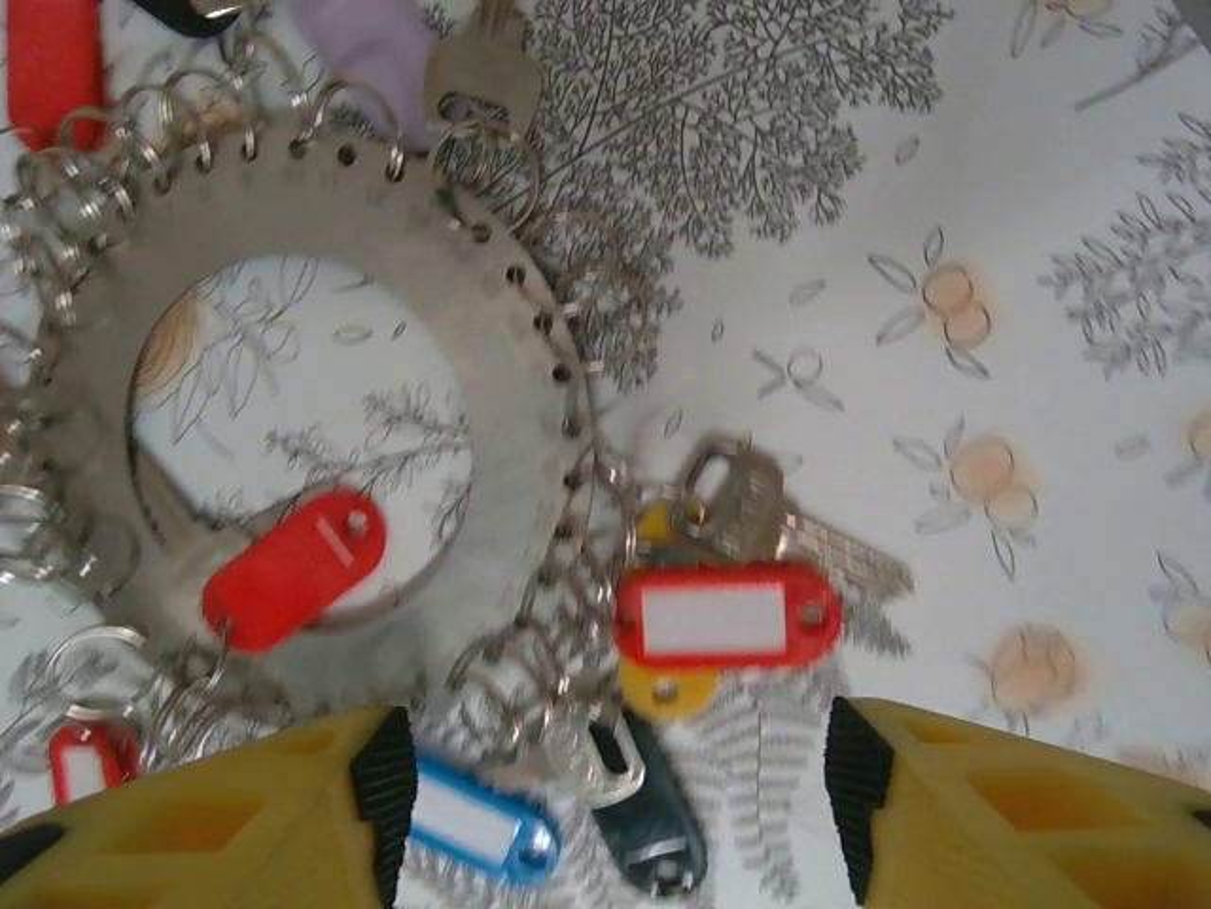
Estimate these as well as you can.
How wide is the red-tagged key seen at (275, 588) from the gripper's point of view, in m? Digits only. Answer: 0.022
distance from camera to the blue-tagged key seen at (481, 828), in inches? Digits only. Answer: 6.9
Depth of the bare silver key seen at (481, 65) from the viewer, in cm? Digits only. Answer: 15.4
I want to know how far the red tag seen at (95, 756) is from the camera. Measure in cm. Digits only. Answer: 18.8
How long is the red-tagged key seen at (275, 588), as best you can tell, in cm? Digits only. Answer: 4.9
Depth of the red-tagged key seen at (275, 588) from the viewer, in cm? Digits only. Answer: 17.0
